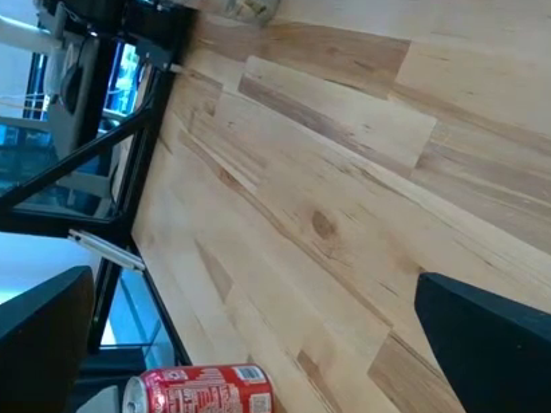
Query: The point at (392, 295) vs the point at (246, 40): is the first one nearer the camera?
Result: Yes
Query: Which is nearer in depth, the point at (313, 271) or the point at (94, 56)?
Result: point at (313, 271)
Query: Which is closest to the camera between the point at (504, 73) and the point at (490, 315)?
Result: point at (490, 315)
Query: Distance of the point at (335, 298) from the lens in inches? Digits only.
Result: 13.8
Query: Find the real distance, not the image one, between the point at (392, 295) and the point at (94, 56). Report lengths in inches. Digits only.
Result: 38.0
